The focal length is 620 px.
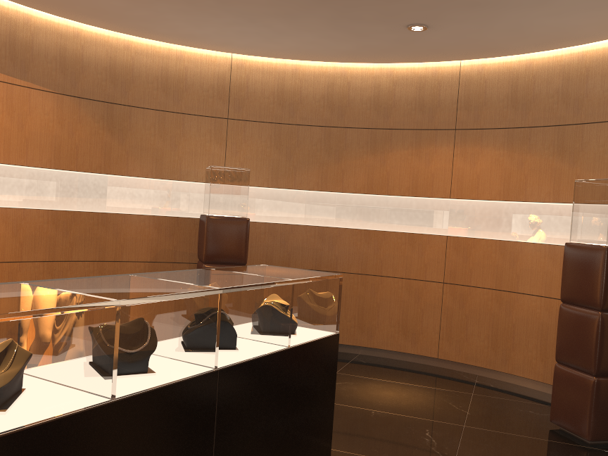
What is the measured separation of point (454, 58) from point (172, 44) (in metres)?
3.03

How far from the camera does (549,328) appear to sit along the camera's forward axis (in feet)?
19.8

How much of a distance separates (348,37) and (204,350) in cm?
418

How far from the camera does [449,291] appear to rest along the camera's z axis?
6.76 meters

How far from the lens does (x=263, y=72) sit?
23.5 ft

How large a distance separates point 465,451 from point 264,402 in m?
1.90

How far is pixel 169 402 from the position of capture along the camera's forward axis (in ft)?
8.40

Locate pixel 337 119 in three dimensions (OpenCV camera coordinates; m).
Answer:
(0.38, -1.25, 7.19)

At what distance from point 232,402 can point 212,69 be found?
16.0ft

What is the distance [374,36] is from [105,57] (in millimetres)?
2764

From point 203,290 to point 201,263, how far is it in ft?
12.2

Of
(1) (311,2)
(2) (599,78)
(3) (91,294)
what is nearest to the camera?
(3) (91,294)

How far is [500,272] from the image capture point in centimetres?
643

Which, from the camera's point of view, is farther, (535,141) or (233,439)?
(535,141)

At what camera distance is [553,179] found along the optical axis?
6071 mm

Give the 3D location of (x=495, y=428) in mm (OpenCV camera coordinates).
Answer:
(1507, 1579, 4916)

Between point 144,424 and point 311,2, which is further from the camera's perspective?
point 311,2

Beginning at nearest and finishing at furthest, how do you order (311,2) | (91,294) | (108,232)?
(91,294), (311,2), (108,232)

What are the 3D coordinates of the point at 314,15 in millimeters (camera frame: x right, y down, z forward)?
(94, -1850, 5448)

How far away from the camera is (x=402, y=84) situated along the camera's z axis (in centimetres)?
701

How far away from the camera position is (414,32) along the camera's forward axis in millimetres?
5748

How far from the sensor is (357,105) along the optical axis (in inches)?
282

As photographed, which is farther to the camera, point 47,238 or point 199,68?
point 199,68
